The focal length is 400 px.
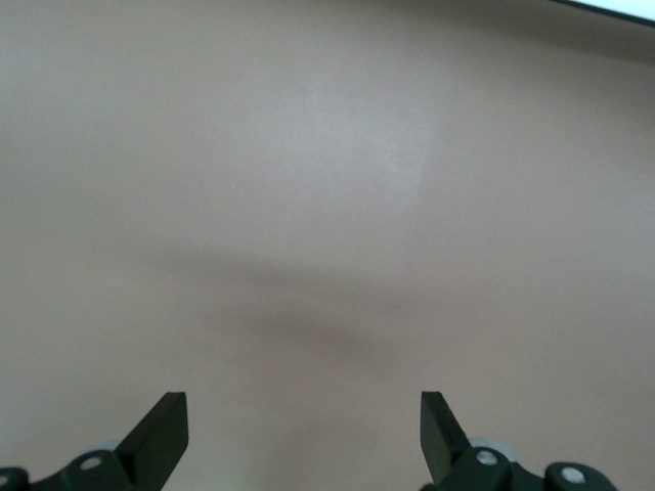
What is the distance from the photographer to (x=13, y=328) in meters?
0.592

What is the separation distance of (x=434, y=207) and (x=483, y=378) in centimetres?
27.8

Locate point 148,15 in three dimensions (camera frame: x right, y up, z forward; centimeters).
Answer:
(-24.3, 31.4, 52.6)

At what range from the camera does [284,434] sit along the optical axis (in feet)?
2.047

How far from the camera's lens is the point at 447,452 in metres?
0.114

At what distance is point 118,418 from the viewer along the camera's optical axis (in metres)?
0.617

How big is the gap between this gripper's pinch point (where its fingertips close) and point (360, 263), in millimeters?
424

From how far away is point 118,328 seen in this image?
593 mm

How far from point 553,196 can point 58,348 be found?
0.767 meters

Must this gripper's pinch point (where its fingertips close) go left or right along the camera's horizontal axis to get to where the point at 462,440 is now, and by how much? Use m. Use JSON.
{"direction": "right", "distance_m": 0.049}

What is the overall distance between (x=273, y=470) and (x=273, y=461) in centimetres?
1.5

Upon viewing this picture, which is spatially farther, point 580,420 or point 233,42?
point 580,420

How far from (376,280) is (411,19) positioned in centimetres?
36.1

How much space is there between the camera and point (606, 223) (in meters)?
0.572

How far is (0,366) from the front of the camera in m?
0.599

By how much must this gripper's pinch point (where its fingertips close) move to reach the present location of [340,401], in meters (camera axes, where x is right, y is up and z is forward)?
(0.025, -0.173, 0.450)

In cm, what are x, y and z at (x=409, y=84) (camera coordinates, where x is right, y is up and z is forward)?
(10.9, 22.7, 54.2)

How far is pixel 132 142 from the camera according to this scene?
55.3 cm

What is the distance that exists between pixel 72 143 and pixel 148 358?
0.330 metres

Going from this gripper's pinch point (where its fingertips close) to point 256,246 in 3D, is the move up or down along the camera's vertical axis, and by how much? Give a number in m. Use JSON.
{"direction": "up", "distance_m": 0.068}

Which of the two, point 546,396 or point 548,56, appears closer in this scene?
point 548,56

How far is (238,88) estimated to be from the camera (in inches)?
21.40

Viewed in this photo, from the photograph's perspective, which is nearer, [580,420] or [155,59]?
[155,59]

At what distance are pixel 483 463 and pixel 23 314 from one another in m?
0.700

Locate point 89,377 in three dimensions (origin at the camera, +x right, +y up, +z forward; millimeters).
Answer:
(-370, -197, 604)
